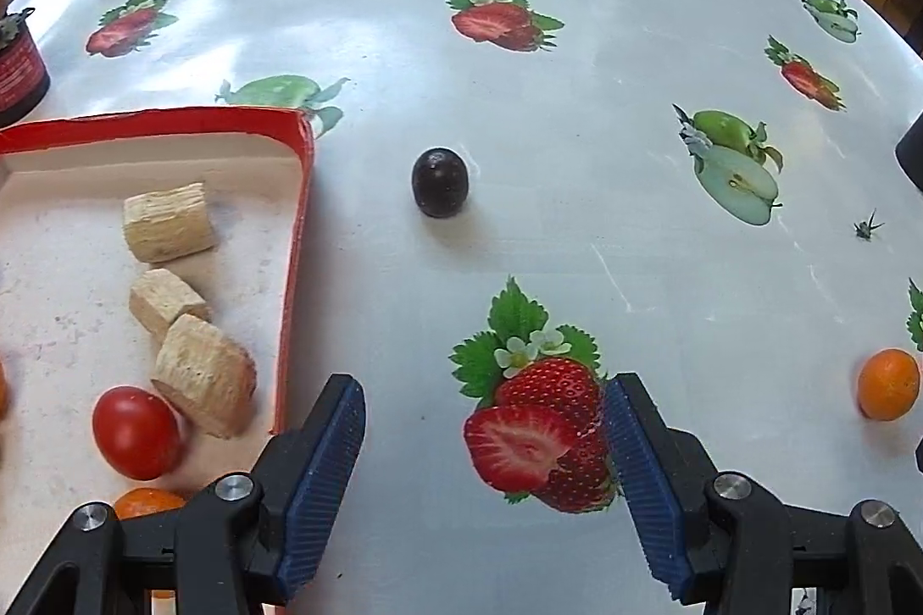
Find the real distance, not the image one, between the red tray at (86,128) and the table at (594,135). Reply in plain English.
Answer: Approximately 26.8 cm.
Who is nearer to the camera, the red tray or the table? Reply in plain English.
Answer: The red tray, by the look of it.
Can I get the width of the dark plum? Reply in plain English.
Answer: That'd be about 2.4 cm.
